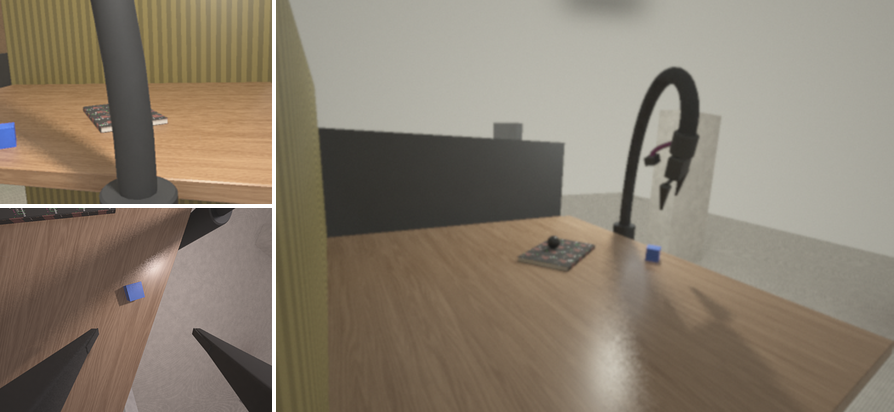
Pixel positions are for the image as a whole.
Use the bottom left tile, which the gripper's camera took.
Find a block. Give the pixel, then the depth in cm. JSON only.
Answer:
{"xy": [134, 291], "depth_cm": 25.0}

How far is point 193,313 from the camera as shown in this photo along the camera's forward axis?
126.1 cm

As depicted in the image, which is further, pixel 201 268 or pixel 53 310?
pixel 201 268

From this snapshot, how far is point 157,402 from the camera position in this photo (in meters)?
1.34

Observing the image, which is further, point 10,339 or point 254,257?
point 254,257

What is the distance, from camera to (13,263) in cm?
21.2

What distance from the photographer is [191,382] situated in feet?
4.76

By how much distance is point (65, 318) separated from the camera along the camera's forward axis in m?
0.25

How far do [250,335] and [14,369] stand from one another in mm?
2496

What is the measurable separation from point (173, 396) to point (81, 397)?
1.58 metres

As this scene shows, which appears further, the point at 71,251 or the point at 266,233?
the point at 266,233

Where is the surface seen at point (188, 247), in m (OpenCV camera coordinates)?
(0.547, -0.649, 1.100)

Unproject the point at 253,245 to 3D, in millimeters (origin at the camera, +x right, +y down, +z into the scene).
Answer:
(1490, -819, 1343)

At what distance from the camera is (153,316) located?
319 millimetres

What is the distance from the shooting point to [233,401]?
5.965 feet

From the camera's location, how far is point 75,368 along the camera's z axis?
0.234 feet

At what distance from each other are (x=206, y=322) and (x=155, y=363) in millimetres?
822

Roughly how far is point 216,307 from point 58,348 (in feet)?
5.38
